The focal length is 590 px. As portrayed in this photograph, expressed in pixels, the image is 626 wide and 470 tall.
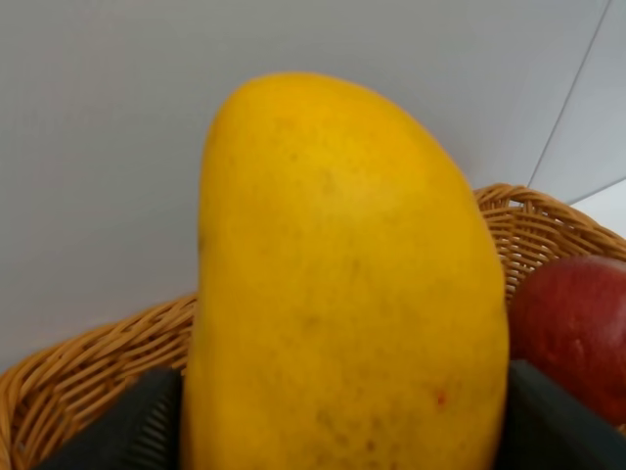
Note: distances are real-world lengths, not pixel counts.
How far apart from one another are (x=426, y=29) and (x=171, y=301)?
0.15 meters

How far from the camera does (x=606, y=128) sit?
1.244ft

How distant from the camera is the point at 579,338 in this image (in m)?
0.24

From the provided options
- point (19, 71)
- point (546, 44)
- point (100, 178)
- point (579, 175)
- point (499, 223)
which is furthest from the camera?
point (579, 175)

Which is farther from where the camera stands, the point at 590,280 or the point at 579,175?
the point at 579,175

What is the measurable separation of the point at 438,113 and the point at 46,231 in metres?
0.17

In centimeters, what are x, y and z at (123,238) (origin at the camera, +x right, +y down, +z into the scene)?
(-6.8, 0.2, 21.5)

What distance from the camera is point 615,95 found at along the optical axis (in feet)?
1.17

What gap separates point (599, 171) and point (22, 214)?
1.221ft

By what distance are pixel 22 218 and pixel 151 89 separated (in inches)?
2.23

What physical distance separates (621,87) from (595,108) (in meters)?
0.02

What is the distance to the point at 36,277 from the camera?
20.3 cm

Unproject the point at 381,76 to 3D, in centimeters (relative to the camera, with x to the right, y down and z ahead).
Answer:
(2.7, -6.2, 23.5)

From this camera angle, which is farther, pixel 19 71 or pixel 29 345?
pixel 29 345

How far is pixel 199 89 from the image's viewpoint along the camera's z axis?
0.628ft

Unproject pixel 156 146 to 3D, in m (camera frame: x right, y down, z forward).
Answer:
(-0.051, -0.029, 0.196)

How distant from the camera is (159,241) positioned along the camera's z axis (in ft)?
0.74

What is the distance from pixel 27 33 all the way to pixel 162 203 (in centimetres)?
7.6

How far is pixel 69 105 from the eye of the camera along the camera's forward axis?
0.560 ft

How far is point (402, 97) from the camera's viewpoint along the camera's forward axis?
250 millimetres

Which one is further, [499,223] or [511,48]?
[499,223]

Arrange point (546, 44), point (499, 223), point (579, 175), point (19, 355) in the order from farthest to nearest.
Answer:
point (579, 175) → point (499, 223) → point (546, 44) → point (19, 355)

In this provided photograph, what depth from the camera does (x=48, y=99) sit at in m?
0.17
